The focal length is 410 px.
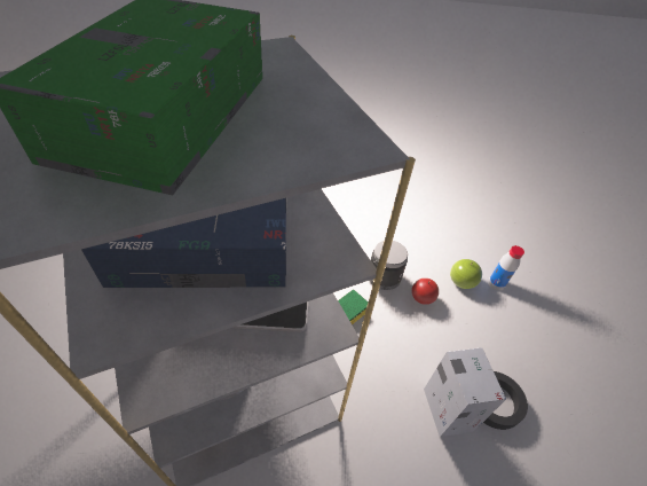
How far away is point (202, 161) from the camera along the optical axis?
31.3 cm

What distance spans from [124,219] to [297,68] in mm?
257

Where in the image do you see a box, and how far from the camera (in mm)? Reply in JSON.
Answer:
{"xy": [135, 92], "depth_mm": 257}

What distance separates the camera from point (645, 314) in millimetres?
991

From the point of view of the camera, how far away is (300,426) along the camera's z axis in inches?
29.52

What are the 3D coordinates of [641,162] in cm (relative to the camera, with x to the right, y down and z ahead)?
(111.3, -28.1, 144.3)

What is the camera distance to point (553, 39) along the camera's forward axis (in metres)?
2.180

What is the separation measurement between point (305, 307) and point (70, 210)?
352 millimetres

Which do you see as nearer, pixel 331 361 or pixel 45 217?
pixel 45 217

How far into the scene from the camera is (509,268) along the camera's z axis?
0.951 m

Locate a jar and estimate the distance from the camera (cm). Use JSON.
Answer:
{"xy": [392, 265], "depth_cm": 91.9}

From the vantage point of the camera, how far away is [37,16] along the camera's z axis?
6.481 feet

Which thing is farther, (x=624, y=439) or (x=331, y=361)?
(x=624, y=439)

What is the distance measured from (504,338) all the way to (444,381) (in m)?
0.277

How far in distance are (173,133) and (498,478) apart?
78.7 centimetres

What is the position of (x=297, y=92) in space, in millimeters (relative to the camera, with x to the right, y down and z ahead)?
(-26, -145, 395)

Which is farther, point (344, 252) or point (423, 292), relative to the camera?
point (423, 292)

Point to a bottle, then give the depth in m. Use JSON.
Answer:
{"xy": [506, 268], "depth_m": 0.954}

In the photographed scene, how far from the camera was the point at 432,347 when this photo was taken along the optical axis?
0.890 metres

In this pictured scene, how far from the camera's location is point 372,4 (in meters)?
2.387
